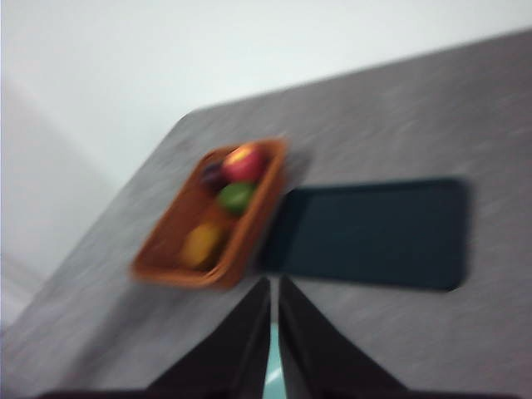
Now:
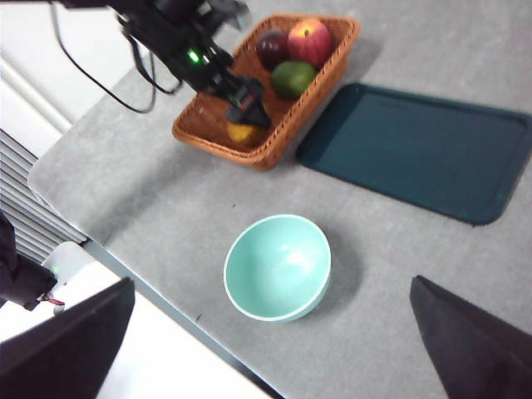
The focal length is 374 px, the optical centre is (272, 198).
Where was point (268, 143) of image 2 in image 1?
[225, 259]
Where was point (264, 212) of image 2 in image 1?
hidden
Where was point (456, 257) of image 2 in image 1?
[437, 327]
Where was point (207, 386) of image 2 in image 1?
out of view
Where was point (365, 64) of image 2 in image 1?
[301, 171]
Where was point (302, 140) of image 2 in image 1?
[260, 250]
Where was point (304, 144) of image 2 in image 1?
[263, 253]
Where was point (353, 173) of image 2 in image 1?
[315, 269]
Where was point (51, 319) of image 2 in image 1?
on the gripper
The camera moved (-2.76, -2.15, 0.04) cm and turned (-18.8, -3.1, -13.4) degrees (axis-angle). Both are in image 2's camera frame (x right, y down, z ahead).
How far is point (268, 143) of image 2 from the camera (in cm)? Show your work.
In image 1: (225, 259)
Lens distortion: small
Corrected for the turn = (225, 259) rotated by (18.8, 3.1, 13.4) degrees = (247, 126)
Disparity in x = 247 − 268 = -21 px
Pixels from centre = 247 − 272 = -25 px
Depth = (focal length × move right − pixels from centre × move ahead) / disparity = (374 × (-2.76) − (-25) × 0.04) / (-21) = (-1032.24 − (-1)) / (-21) = -1031.24 / (-21) = 49.1 cm
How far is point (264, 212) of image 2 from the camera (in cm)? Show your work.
In image 1: hidden, so can't triangulate
Estimated depth ≈ 51.0 cm
